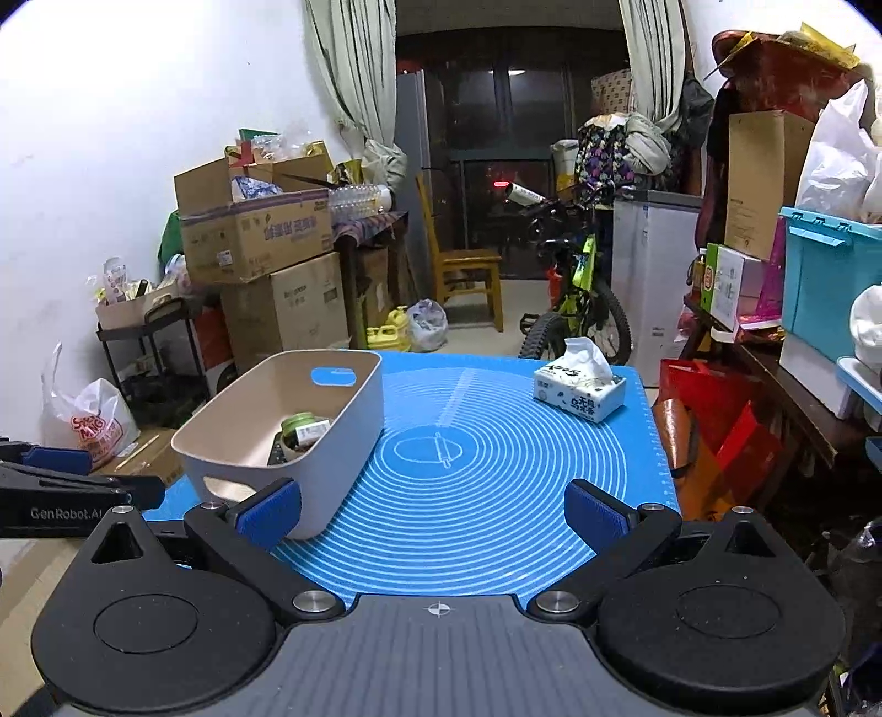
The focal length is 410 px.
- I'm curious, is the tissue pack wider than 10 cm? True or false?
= false
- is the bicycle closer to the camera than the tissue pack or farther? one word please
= farther
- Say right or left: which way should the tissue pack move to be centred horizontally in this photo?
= left
